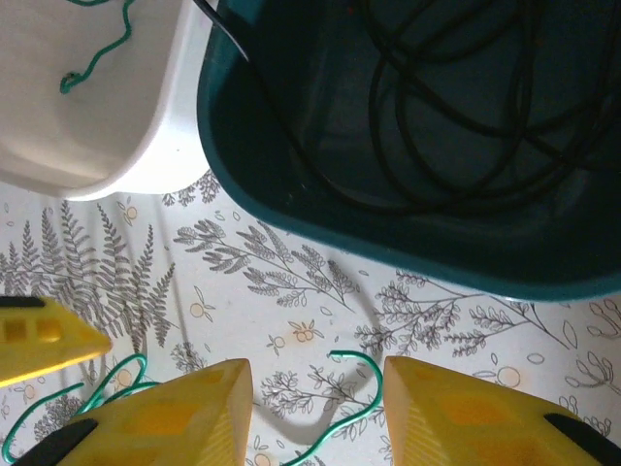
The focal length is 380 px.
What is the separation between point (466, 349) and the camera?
16.9 cm

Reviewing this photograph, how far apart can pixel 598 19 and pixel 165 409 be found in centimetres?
20.6

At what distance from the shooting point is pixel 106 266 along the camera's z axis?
0.234 metres

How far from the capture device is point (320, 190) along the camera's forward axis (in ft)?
0.616

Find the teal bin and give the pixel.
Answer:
(291, 194)

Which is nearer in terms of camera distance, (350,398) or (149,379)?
(350,398)

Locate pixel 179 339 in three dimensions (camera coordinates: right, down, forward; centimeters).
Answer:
(-7.7, 6.1, 21.6)

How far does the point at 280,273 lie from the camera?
0.650ft

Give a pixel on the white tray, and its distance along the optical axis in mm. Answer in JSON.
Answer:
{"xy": [146, 155], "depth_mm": 148}

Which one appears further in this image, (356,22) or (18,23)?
(18,23)

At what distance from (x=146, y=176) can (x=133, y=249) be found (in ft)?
0.274

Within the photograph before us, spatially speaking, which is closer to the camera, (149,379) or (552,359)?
(552,359)

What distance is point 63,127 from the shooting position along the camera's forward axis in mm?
243

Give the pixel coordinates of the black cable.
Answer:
[396,116]

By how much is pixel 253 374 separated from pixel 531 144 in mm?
173

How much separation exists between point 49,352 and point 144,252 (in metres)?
0.077

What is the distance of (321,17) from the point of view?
187 millimetres

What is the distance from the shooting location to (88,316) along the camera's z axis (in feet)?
0.778

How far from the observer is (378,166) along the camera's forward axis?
0.593ft

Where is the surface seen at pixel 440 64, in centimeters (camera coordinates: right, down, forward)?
(5.8, -7.8, 17.3)
